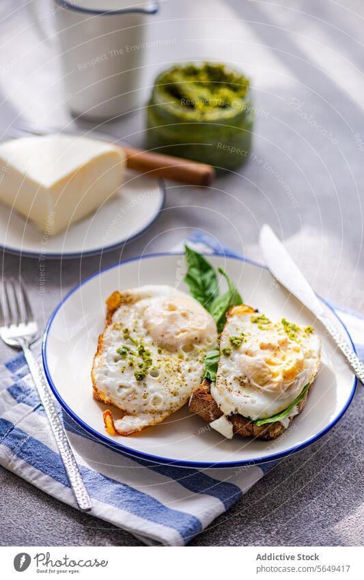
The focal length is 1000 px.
Give your best guess for how wide the glass jar of pesto is.
Options: 20 mm | 43 mm | 193 mm | 91 mm
91 mm
In this picture, how far from the camera is the glass jar of pesto?
Options: 5069 mm | 2832 mm | 884 mm | 1582 mm
884 mm
The white plate with blue rim located at [184, 425] length?
Options: 55 mm | 204 mm | 105 mm | 28 mm
204 mm
Teleop here, how wide is the fried egg located at [150, 355] so I can set the jaws?
Options: 141 mm | 276 mm | 72 mm | 36 mm
72 mm
So how far away from us is the white plate with blue rim located at [184, 425] in this picture?
Options: 412 mm | 636 mm
636 mm
From the camera, how far is the green herb garnish located at [201, 278]?
Options: 1591 mm | 726 mm
726 mm
